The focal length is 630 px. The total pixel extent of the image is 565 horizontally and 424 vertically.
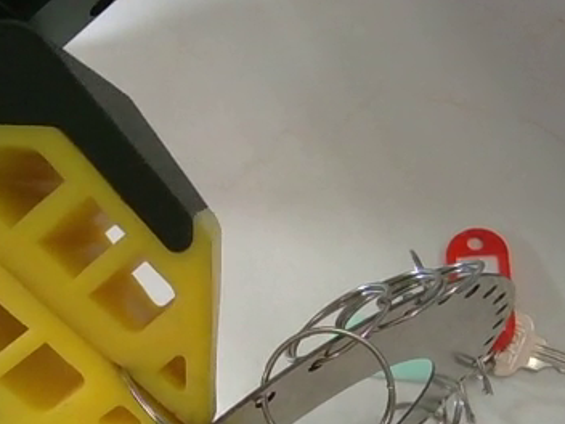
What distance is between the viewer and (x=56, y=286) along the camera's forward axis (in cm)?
8.8

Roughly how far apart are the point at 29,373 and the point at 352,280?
18.1 cm

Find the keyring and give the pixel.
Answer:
(403, 346)

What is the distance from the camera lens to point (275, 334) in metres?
0.263

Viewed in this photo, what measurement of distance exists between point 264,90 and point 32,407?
0.235 metres

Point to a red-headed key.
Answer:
[480,260]

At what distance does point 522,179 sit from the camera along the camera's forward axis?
10.08 inches

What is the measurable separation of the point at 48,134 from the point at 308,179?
0.208m

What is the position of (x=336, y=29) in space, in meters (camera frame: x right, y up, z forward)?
(0.024, 0.084, 0.308)

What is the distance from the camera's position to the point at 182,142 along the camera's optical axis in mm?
313

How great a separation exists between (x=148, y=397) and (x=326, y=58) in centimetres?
23.4

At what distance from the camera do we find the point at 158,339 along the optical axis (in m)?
0.095

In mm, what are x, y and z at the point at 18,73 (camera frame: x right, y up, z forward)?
(-33, 18, 78)

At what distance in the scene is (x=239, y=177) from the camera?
0.296 metres

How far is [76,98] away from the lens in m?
0.081

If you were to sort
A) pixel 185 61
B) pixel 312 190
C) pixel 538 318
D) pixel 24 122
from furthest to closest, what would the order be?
pixel 185 61
pixel 312 190
pixel 538 318
pixel 24 122

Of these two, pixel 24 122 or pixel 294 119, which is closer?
pixel 24 122

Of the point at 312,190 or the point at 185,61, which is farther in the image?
the point at 185,61

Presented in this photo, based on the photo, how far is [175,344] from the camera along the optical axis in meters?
0.096
